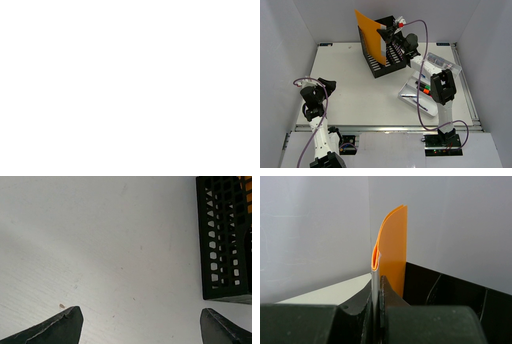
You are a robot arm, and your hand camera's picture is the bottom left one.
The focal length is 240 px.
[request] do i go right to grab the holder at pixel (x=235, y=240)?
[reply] yes
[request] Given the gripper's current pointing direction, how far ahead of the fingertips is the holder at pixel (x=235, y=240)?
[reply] 0.273 m
